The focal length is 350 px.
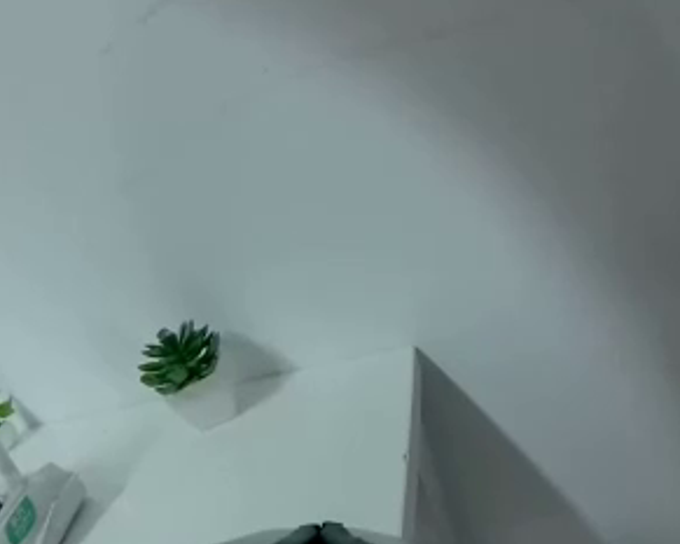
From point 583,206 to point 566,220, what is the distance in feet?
0.04

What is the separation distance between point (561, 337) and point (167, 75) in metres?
0.34

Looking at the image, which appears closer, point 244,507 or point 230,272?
point 244,507

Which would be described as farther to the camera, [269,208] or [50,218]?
[50,218]

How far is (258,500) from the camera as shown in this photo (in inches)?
6.73

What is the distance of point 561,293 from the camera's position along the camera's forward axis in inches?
8.87

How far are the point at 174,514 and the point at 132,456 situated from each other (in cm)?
12.0

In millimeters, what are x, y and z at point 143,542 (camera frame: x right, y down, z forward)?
(-124, 164, 160)

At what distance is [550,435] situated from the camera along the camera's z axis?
0.860 ft

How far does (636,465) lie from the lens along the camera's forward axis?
0.25m

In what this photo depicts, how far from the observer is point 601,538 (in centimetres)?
28.1

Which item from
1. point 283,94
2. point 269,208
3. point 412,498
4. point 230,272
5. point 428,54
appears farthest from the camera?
point 230,272

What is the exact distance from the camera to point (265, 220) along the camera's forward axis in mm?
255

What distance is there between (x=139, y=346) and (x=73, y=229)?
5.24 inches

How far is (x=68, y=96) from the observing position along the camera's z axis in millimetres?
247

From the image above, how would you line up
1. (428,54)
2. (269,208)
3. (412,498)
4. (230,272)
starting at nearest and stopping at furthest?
(412,498) < (428,54) < (269,208) < (230,272)

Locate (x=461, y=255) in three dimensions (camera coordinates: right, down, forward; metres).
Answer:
(0.081, -0.012, 0.233)

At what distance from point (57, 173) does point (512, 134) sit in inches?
14.36

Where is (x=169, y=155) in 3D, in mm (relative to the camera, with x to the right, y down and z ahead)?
(-125, -91, 250)

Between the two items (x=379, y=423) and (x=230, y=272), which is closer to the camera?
(x=379, y=423)

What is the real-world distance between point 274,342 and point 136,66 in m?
0.24

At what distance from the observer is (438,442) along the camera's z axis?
0.949 ft

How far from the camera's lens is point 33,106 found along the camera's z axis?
10.01 inches
